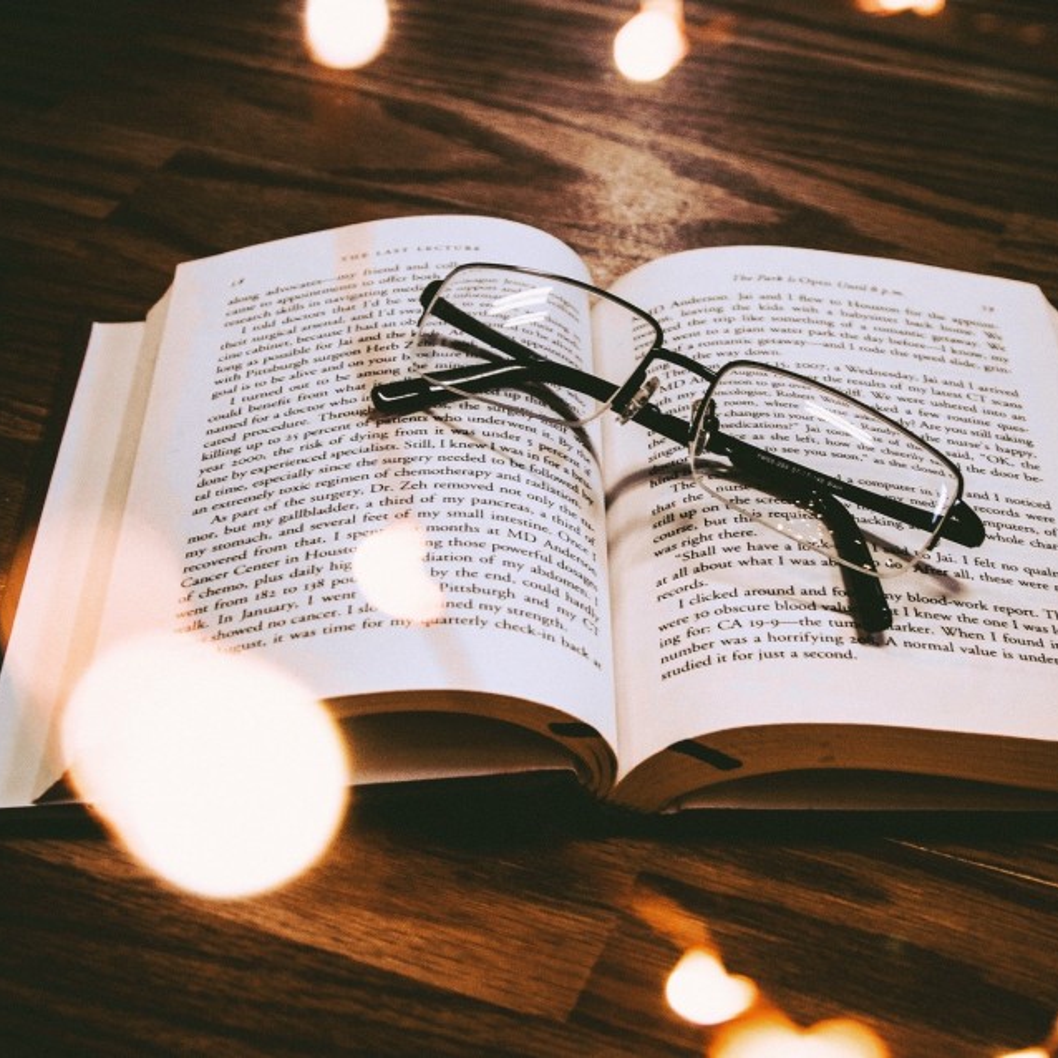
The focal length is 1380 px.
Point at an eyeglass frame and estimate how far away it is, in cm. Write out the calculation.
Location: (684, 431)
Endpoints: (420, 322), (972, 546)
Size in pixels = √((972 − 420)² + (546 − 322)²) = 596 px
True size ≈ 13.7 cm
Distance = focal length × true size / size in pixels = 1380 × 13.7 / 596 = 31.7 cm
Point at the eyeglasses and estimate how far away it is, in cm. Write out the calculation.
Location: (725, 433)
Endpoints: (422, 299), (979, 538)
Size in pixels = √((979 − 422)² + (538 − 299)²) = 606 px
True size ≈ 14.2 cm
Distance = focal length × true size / size in pixels = 1380 × 14.2 / 606 = 32.3 cm
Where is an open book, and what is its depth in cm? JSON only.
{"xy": [624, 546], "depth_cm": 31.0}
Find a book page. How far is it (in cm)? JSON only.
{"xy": [951, 611], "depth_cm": 29.5}
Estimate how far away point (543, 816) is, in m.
0.29
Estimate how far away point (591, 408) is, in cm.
32.9
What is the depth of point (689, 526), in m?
0.31
